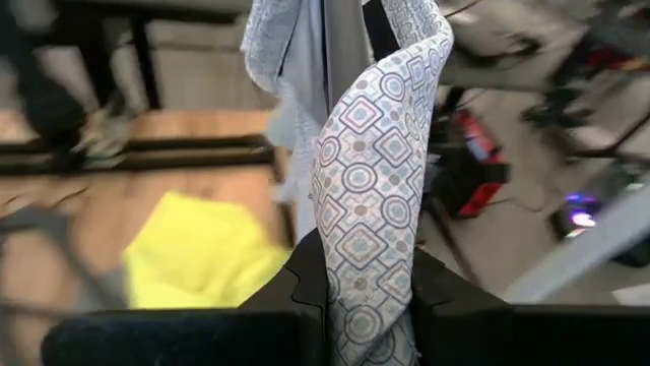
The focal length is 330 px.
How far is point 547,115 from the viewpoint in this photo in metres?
2.638

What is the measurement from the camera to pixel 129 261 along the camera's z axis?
50.8cm

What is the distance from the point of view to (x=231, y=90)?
216.5 cm

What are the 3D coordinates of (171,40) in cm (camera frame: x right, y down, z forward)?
(-115.0, -108.4, 248.9)

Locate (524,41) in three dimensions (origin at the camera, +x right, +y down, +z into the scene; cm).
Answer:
(56.0, -38.9, 89.6)

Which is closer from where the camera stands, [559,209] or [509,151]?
[559,209]

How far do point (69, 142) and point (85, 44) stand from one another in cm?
30.7

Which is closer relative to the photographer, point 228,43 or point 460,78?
point 460,78

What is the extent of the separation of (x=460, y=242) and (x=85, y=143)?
1645mm

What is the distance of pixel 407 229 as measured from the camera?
0.075 metres

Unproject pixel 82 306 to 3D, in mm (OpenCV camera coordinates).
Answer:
(-335, 174, 455)

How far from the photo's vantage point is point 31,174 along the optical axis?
588 mm

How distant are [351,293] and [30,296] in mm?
577

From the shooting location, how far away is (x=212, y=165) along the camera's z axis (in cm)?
68.0

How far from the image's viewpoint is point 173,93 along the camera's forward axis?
2.037m

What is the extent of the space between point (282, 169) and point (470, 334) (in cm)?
66.4

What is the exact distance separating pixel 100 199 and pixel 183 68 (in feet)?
6.341

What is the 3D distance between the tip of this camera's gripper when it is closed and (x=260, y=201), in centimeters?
55.0

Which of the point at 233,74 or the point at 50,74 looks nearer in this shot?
the point at 50,74

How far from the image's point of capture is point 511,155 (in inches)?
92.57

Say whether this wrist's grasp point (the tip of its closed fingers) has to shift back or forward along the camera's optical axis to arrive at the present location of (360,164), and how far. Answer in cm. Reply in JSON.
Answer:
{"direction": "back", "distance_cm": 3.3}

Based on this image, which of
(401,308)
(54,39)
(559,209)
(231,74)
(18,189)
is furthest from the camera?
(231,74)

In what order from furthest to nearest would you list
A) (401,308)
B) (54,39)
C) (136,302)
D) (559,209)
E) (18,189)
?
1. (559,209)
2. (54,39)
3. (18,189)
4. (136,302)
5. (401,308)

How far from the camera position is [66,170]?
0.585m

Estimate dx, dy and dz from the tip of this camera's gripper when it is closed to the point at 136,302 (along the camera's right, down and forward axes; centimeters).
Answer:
(-26.8, 14.9, 34.3)

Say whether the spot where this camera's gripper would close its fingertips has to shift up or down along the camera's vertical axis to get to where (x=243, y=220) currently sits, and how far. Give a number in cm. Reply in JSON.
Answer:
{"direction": "down", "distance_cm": 5.1}

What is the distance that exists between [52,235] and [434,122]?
1.120 m
